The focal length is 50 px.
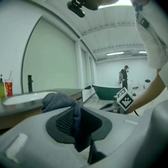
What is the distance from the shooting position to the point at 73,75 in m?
1.532

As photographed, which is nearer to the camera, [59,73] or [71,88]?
[59,73]

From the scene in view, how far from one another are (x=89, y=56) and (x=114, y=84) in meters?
2.865

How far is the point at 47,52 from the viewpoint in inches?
28.48

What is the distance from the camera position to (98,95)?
2.225m

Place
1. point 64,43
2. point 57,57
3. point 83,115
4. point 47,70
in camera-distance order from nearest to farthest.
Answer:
point 83,115 → point 47,70 → point 57,57 → point 64,43

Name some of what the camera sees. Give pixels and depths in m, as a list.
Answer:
- cloth (60,101): 0.086 m
- faucet (30,84): 0.315 m

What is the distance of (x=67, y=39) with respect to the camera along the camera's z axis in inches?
50.36

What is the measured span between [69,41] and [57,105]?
2092mm

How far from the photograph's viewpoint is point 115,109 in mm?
265

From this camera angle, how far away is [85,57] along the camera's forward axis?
2.633 m

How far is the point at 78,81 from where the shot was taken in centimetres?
170.7

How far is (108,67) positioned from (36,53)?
175.91 inches

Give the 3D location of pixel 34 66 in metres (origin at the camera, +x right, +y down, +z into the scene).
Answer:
(-0.776, -0.289, 0.525)

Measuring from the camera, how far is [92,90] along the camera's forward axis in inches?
110.99

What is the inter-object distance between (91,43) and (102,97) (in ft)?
8.974

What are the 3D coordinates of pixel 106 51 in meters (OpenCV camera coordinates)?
(1.484, -2.041, 2.711)

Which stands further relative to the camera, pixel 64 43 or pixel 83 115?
pixel 64 43
